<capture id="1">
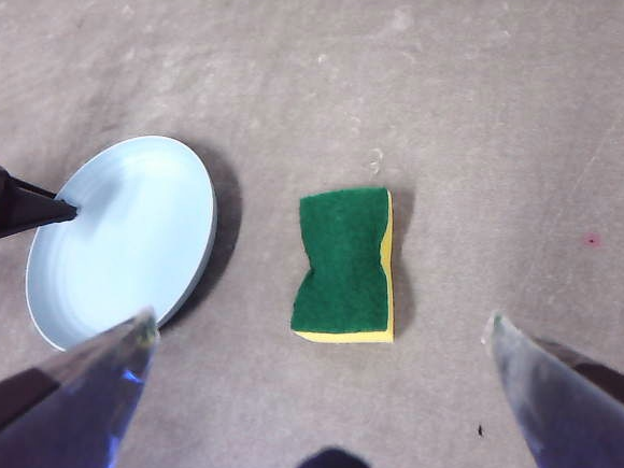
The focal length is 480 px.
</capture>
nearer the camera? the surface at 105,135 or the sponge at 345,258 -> sponge at 345,258
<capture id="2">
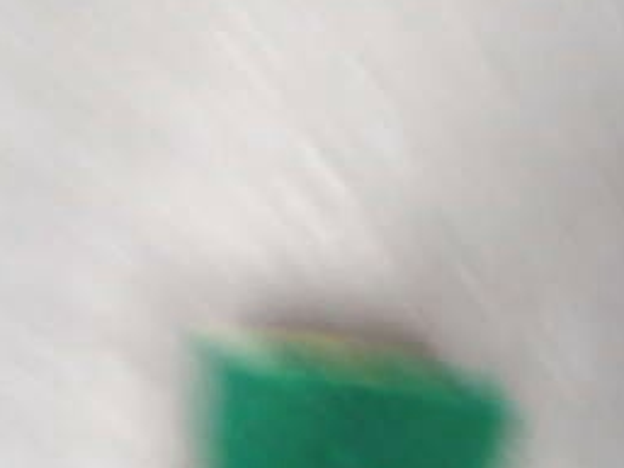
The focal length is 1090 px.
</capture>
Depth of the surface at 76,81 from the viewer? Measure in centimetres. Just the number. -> 27.9
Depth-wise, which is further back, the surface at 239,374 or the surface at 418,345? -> surface at 418,345
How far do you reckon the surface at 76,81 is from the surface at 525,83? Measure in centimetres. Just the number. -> 11.2
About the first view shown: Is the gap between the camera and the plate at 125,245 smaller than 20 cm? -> no
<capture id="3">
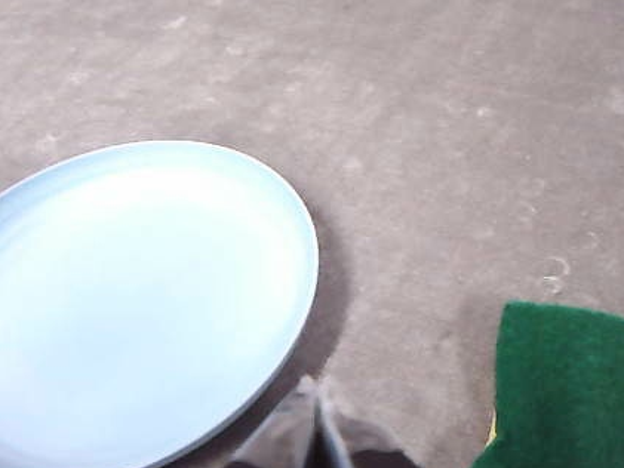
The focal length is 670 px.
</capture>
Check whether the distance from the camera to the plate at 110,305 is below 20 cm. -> no
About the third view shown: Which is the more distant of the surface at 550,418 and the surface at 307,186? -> surface at 307,186
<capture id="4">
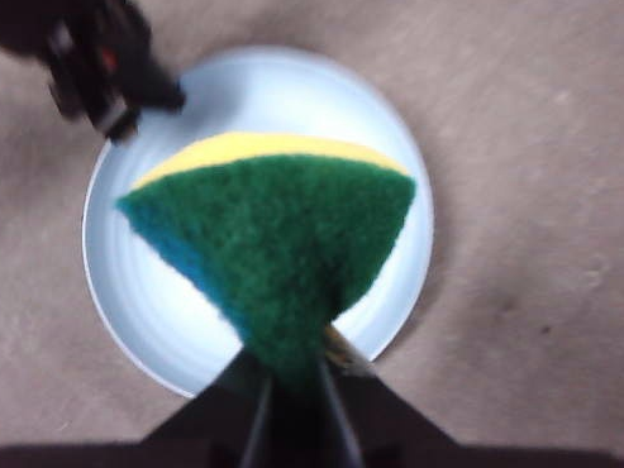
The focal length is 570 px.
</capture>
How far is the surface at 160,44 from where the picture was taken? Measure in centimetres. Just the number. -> 43.1
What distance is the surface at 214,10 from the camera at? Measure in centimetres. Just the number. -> 44.4
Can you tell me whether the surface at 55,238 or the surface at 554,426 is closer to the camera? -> surface at 554,426
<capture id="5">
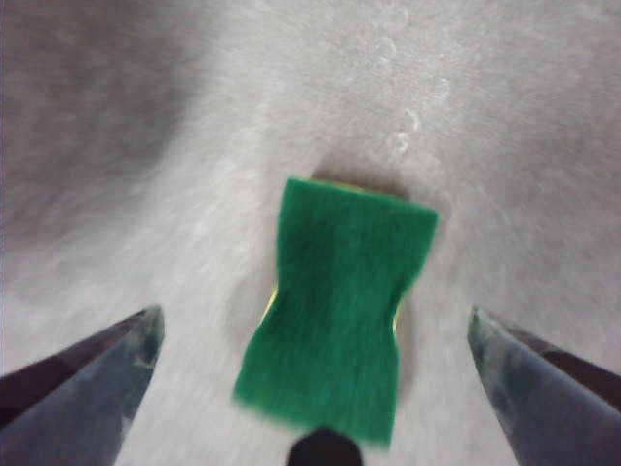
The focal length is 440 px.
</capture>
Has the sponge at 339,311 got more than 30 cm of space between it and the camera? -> no
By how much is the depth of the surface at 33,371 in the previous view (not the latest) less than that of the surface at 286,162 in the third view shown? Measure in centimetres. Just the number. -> 5.3
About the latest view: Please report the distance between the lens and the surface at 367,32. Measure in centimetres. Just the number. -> 22.6
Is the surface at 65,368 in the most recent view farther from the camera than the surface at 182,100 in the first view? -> no
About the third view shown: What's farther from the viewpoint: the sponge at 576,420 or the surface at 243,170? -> surface at 243,170
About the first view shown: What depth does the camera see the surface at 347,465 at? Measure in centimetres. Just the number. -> 30.4
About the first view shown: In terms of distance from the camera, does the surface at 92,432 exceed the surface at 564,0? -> no
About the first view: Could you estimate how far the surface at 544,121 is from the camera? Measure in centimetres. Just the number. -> 33.1
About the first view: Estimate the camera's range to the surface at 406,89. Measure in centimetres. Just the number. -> 38.8
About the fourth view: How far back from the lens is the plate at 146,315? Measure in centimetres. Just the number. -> 33.4
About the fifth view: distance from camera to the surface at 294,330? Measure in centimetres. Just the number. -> 18.5
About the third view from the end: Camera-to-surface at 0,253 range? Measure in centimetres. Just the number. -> 35.4
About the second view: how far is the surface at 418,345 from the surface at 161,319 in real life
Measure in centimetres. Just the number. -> 6.2
